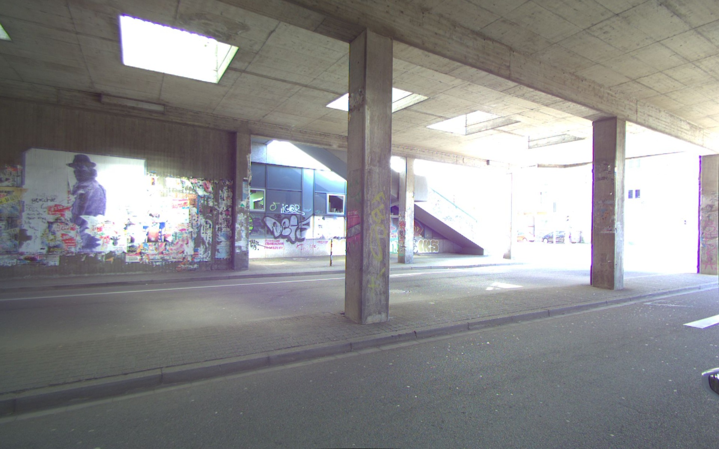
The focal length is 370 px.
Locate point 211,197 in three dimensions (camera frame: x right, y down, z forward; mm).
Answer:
(-4912, -924, 12000)

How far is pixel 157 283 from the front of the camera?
9.59m

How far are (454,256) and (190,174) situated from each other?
1227 centimetres

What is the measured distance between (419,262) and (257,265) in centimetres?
655

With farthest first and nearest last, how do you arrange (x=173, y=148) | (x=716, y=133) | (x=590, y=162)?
(x=716, y=133), (x=173, y=148), (x=590, y=162)

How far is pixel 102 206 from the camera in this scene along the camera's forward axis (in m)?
10.5

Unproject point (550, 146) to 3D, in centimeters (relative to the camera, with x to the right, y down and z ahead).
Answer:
(798, -329, 1566)

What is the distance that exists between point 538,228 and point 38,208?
54.9 m

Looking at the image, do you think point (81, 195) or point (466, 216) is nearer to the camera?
point (81, 195)

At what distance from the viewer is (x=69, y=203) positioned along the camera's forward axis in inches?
398

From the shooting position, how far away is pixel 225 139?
12253 mm

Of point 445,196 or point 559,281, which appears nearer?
point 559,281

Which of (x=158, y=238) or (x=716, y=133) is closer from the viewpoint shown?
(x=158, y=238)

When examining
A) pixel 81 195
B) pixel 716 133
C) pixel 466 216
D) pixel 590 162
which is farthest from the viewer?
pixel 466 216

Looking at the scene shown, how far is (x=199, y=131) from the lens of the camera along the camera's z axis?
11.8m

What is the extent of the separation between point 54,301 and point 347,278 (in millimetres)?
5865

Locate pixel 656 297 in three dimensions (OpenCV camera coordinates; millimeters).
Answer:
(6395, 1472, 8005)

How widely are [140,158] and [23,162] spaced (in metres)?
2.64

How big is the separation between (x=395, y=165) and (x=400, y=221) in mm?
2454

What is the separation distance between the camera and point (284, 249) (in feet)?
55.5

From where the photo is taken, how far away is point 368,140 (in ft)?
17.3

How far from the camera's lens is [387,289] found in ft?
28.5

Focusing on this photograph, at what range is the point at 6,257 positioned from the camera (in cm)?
943
